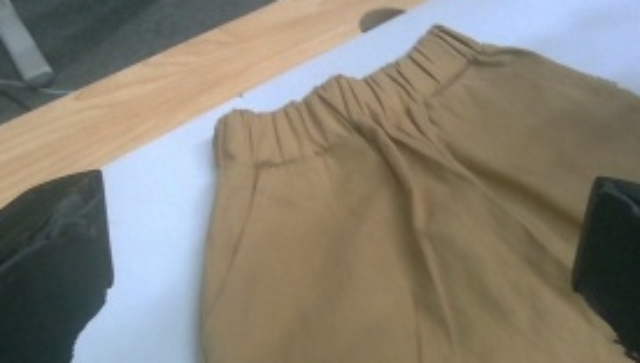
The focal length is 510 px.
Operator: In this picture, how far from the camera is point (87, 147), in centimetres?
Robot: Approx. 32.2 centimeters
Operator: please estimate depth for point (331, 289)
Give it in centimetres.
Robot: Approx. 23.5 centimeters
Operator: What is the distance between the camera and point (301, 17), in centimetres?
Robot: Approx. 41.5 centimeters
Operator: What's the depth to point (380, 8), in centimetres?
Robot: Approx. 42.5 centimeters
Operator: Point (24, 66) further away than point (147, 208)?
Robot: Yes
Operator: Give the 3D distance separating point (380, 8) and point (147, 208). Give it in centimetres.
Robot: Approx. 26.5 centimeters
Operator: Give the 3D distance separating point (331, 289) and point (301, 17). Give it in centimetres.
Robot: Approx. 25.9 centimeters
